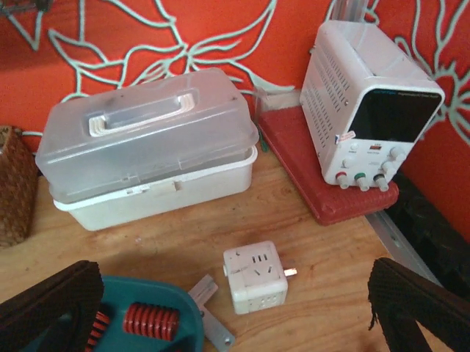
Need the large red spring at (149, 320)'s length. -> roughly 56 mm
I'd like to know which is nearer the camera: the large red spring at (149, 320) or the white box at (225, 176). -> the large red spring
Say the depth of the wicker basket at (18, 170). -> roughly 418 mm
